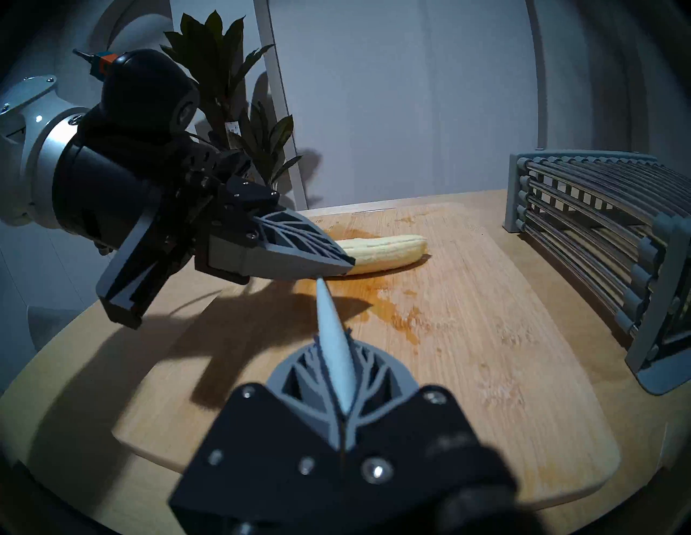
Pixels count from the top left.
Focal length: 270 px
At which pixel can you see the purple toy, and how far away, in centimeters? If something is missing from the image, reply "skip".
skip

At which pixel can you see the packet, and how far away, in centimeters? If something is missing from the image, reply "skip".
skip

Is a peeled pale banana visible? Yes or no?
Yes.

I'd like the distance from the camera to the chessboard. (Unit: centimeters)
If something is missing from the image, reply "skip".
skip

